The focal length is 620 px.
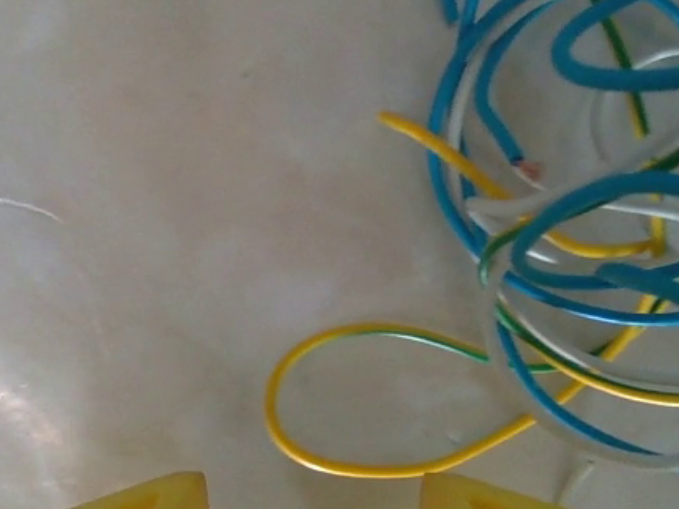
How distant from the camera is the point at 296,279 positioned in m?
0.10

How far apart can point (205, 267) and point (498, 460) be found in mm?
59

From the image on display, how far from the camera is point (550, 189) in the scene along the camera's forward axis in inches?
3.84

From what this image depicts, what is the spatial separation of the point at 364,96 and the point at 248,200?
0.080 ft

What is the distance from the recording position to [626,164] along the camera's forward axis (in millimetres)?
101

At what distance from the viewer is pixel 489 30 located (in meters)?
0.10

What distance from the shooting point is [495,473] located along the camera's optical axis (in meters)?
0.11

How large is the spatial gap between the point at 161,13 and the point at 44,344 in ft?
0.17

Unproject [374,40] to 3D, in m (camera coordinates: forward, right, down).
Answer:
(0.097, 0.005, -0.033)

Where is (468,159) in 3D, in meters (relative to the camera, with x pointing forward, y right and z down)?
(0.098, 0.020, -0.015)

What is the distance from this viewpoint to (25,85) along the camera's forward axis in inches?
3.53

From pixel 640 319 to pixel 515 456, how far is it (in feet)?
0.10

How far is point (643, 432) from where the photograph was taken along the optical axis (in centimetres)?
10.9

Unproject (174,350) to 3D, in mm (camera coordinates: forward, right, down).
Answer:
(96, -26, 15)

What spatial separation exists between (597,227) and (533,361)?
0.03 meters

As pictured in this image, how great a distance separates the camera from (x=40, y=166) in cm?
9.1

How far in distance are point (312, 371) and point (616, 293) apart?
5.2 cm

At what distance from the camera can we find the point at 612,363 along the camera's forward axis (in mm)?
107
